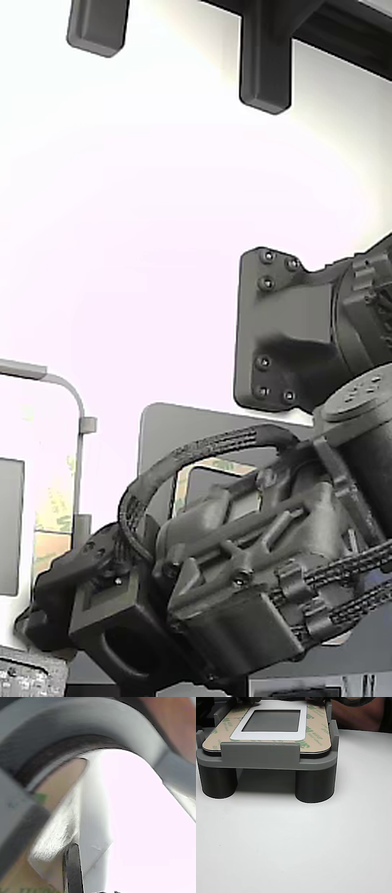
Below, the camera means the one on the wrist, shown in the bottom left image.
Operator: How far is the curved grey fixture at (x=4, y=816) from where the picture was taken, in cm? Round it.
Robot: 9 cm
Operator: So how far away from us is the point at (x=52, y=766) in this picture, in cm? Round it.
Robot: 10 cm
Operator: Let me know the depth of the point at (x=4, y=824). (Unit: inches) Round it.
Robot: 3 in
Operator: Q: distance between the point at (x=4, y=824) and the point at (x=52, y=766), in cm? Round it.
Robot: 2 cm
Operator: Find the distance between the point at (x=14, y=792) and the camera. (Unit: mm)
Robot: 88 mm
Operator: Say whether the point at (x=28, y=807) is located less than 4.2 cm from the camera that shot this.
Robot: no
